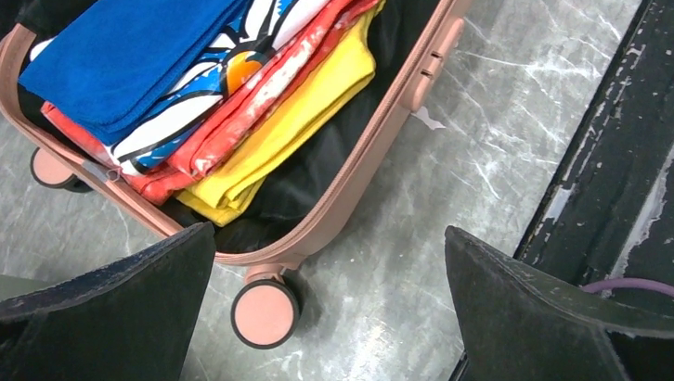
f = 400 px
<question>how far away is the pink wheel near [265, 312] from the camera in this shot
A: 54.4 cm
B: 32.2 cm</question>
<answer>B</answer>
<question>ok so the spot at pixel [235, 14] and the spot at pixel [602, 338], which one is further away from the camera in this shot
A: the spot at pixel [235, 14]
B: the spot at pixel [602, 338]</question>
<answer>A</answer>
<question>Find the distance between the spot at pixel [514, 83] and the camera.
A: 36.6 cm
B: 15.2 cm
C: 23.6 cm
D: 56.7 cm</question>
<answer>A</answer>
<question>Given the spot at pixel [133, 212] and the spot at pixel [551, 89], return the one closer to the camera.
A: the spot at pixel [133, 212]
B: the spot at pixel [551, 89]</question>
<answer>A</answer>
